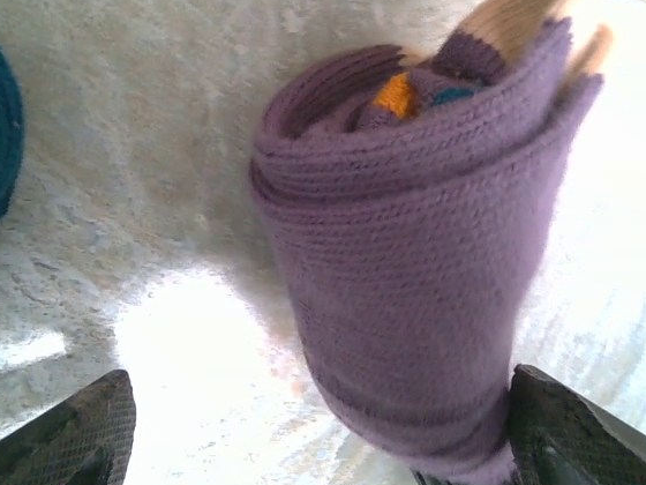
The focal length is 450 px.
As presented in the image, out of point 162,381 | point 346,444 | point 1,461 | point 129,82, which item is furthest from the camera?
point 346,444

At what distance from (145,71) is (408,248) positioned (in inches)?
2.44

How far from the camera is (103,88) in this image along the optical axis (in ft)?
0.277

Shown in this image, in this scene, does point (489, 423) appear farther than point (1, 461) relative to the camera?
Yes

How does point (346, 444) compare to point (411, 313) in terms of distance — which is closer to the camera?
point (411, 313)

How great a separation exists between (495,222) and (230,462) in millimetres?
105

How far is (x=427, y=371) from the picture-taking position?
0.260 ft

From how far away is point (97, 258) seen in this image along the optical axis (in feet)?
0.307

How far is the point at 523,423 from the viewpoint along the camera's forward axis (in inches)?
3.52

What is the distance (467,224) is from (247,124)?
0.188ft

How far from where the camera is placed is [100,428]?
0.264ft

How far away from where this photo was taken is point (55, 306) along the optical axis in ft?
0.303

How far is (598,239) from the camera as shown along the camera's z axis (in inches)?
7.83

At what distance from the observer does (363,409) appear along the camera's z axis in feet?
0.292

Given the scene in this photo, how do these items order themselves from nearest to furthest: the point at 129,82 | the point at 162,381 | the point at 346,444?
the point at 129,82 < the point at 162,381 < the point at 346,444

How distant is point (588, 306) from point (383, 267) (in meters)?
0.186

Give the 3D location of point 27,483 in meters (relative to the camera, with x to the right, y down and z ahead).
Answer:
(-0.041, 0.033, 0.061)

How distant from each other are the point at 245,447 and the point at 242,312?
1.72 inches

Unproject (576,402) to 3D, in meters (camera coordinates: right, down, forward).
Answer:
(0.042, 0.026, 0.075)

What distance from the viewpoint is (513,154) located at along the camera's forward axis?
0.210 feet

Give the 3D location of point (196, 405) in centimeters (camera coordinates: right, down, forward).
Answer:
(-3.3, 4.3, 11.8)

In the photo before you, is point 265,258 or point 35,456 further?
point 265,258

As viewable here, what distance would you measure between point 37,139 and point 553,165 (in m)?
0.088
